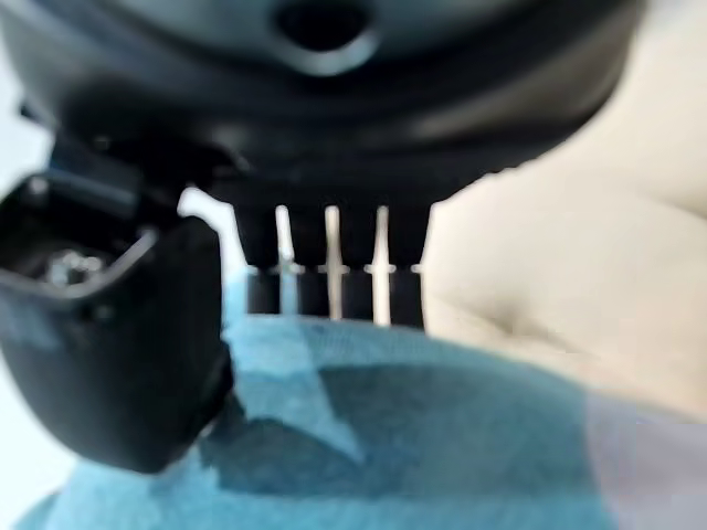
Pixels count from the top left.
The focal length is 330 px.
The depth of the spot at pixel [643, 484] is 0.082 meters.
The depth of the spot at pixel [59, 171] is 0.058 meters.
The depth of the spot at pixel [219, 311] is 0.079 meters.
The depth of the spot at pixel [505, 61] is 0.046 meters.
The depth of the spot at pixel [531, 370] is 0.092 meters.
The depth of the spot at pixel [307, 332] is 0.096 meters.
